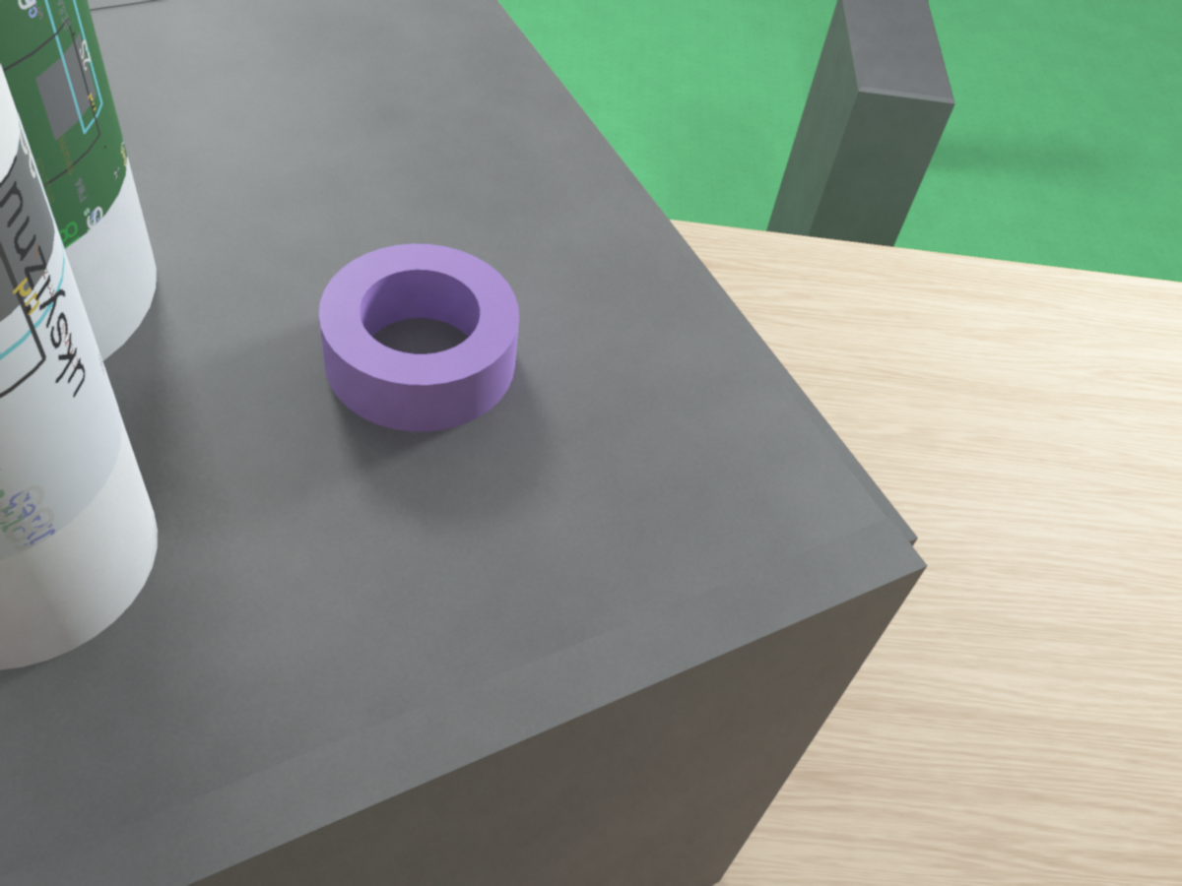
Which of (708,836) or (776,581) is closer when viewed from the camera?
(776,581)

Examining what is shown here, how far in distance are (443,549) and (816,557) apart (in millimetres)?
95

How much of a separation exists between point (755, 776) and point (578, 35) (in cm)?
222.2

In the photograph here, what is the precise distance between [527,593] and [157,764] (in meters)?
0.09

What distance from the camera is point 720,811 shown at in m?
0.39

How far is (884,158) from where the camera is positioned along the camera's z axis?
1387 mm

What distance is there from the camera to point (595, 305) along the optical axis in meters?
0.33

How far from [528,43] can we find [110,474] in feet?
0.84

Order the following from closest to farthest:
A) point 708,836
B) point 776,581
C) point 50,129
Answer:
point 50,129, point 776,581, point 708,836

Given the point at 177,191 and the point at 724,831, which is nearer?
the point at 177,191

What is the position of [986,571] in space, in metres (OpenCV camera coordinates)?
(0.220, 0.072, 0.616)

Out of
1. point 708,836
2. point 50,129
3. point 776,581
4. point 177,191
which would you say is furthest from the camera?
point 708,836

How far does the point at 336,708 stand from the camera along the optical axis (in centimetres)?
24.4

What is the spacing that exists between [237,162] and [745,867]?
365 mm

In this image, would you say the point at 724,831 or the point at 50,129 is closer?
the point at 50,129

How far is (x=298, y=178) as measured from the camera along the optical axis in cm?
35.2

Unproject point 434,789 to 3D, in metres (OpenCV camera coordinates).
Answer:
(-0.034, 0.076, 0.241)

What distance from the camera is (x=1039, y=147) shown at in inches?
90.58

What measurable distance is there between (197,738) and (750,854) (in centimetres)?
33.3

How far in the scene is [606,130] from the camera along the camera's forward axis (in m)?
2.17

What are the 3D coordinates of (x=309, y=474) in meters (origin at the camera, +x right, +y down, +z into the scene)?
(-0.072, 0.008, 0.282)

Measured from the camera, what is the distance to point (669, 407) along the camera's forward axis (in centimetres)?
31.0

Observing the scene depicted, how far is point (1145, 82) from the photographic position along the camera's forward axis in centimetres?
251.0
